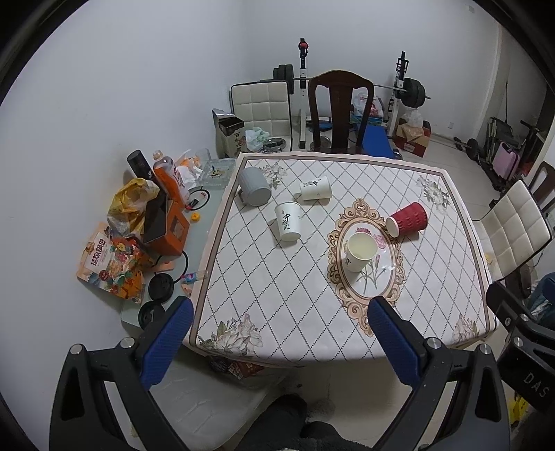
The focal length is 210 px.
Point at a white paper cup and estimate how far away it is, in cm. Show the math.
Location: (288, 212)
Opposite edges: (288, 201), (288, 240)
Apparent size = 240 − 201 = 39 px
Real size ≈ 10.8 cm
Depth = focal length × real size ÷ apparent size = 210 × 10.8 ÷ 39 = 58.2 cm
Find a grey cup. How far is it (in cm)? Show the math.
Location: (255, 191)
Opposite edges: (243, 169), (261, 205)
Apparent size = √((261 − 243)² + (205 − 169)²) = 40 px
Real size ≈ 13.1 cm
Depth = focal length × real size ÷ apparent size = 210 × 13.1 ÷ 40 = 68.8 cm
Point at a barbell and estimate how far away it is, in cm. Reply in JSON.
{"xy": [413, 96], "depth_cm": 146.1}
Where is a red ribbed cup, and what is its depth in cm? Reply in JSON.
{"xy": [411, 218], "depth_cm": 52.2}
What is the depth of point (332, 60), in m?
1.665
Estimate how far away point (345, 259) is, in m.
0.551
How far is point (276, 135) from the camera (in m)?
1.474
